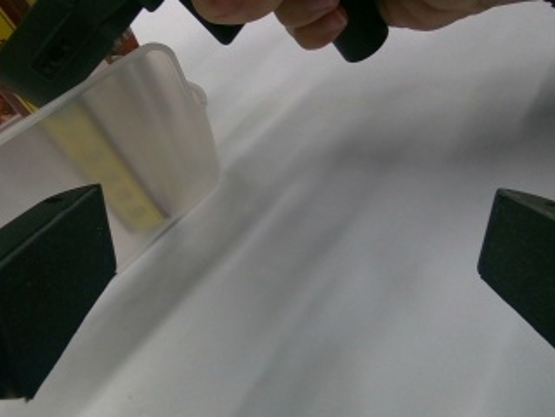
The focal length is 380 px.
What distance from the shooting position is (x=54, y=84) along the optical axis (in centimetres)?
12.2

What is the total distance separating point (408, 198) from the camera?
0.18 metres

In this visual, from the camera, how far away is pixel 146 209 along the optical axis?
0.575ft

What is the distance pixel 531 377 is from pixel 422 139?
0.12 meters

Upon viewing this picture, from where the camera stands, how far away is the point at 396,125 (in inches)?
8.59

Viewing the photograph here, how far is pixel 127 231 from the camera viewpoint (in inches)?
6.81

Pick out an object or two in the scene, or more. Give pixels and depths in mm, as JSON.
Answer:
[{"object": "white table", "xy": [354, 261], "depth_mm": 168}, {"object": "tub", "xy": [118, 164], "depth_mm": 151}]

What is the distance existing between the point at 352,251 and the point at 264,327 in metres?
0.05

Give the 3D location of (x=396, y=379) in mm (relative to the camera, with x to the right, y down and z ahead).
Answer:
(42, 61, 134)

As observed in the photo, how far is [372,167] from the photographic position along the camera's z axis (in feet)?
0.66

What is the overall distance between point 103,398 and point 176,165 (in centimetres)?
10.3

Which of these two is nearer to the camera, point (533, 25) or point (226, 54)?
point (533, 25)

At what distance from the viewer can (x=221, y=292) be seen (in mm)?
170

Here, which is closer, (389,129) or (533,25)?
(389,129)

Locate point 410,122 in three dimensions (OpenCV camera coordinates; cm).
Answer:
(7.7, -5.0, 21.8)

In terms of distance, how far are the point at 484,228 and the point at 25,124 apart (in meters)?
0.18

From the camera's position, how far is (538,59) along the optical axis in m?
0.23

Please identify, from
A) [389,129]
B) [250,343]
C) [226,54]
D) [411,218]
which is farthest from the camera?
[226,54]
